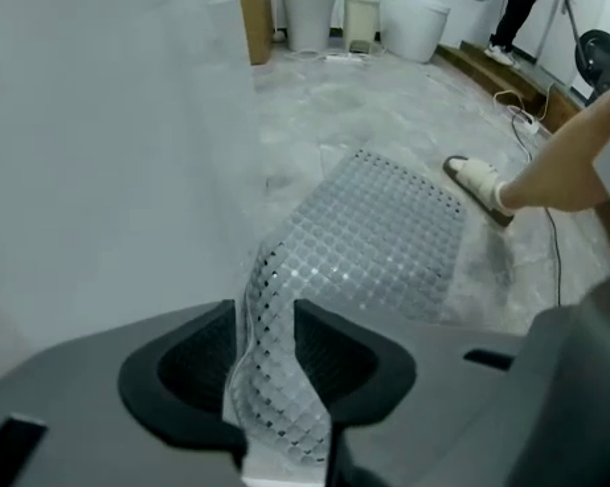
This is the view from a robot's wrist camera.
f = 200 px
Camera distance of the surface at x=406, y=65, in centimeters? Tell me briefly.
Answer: The camera is separated from the surface at x=406, y=65 by 97.5cm.
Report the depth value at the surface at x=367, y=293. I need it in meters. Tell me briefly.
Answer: Seen from the camera, the surface at x=367, y=293 lies at a depth of 0.384m.
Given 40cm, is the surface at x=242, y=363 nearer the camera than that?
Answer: yes
